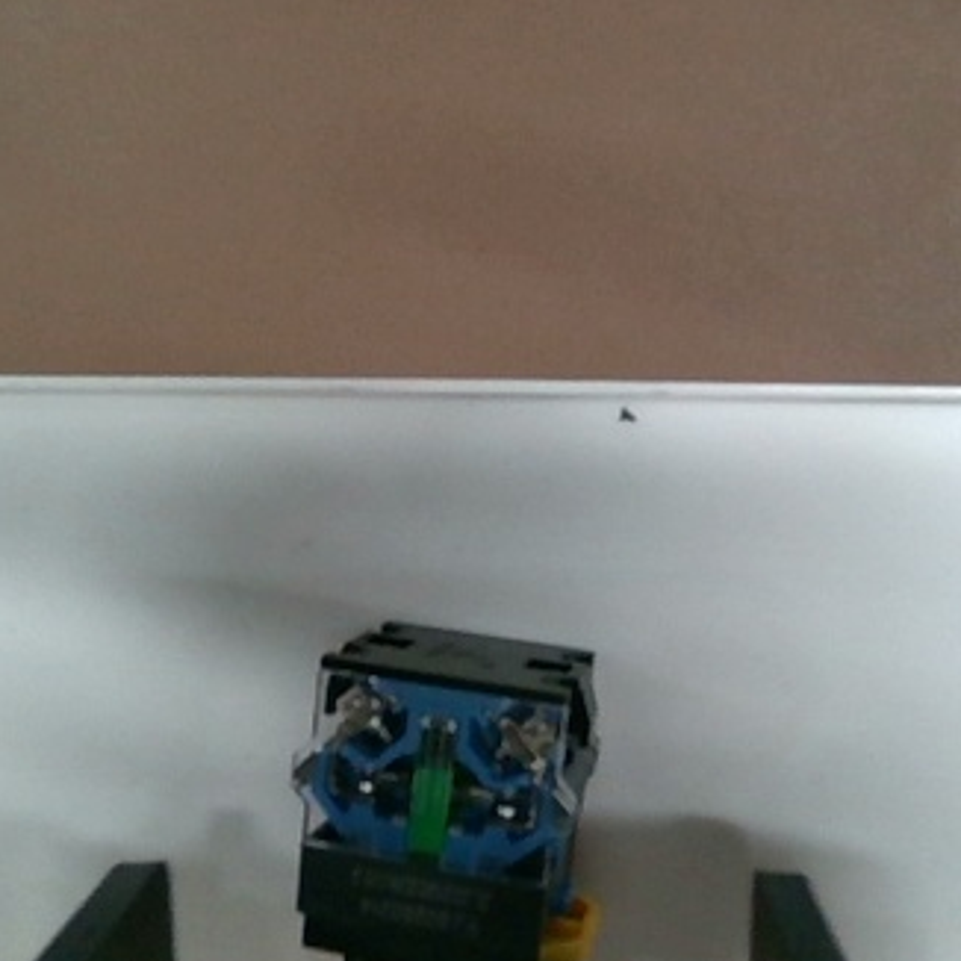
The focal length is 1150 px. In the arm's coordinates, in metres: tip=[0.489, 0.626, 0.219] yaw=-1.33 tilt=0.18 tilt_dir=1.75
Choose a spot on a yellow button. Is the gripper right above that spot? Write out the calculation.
Yellow button: pixel (434, 915)
Going straight down, the gripper lands at: (468, 906)
Offset right in the image ~ 0.004 m
Offset up in the image ~ 0.015 m
Image right, in the arm's axes = (cos(yaw), sin(yaw)) = (cos(-1.33), sin(-1.33)) = (0.238, -0.971)
Image up, in the arm's axes = (-sin(yaw), cos(yaw)) = (0.971, 0.238)
Move = offset right * image right + offset up * image up = 0.004 * (0.238, -0.971) + 0.015 * (0.971, 0.238) = (0.016, 0.000) m
Target = tip + move = (0.489, 0.626) + (0.016, 0.000) = (0.505, 0.626) m
Distance to move = sqrt(0.016**2 + 0.000**2) = 0.016 m
Lined up (within 0.02 m)? 0.016 < 0.02, so yes
